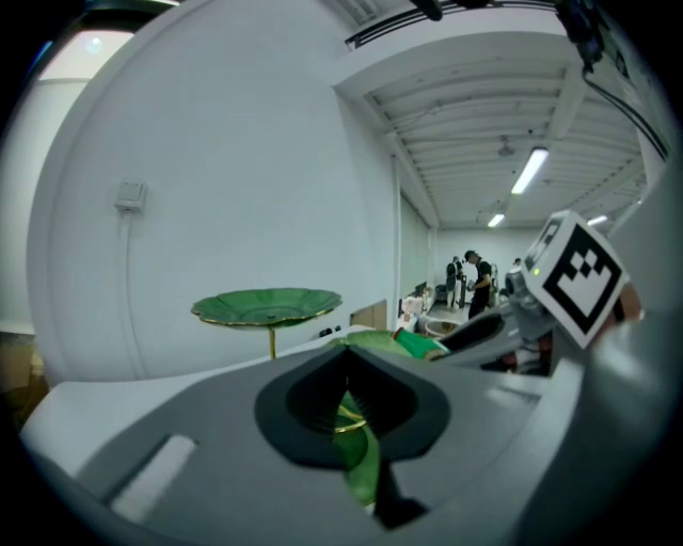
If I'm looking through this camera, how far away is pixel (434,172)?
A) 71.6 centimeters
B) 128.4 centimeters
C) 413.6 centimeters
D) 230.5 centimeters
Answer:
D) 230.5 centimeters
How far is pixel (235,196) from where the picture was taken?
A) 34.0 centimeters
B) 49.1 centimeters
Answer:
B) 49.1 centimeters
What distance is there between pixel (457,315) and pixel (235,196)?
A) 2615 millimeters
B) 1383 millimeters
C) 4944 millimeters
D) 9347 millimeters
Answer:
C) 4944 millimeters
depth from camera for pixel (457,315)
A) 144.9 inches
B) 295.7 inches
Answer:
A) 144.9 inches
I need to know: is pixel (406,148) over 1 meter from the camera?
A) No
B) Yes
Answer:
B) Yes
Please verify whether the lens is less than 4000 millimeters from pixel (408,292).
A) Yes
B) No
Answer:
A) Yes
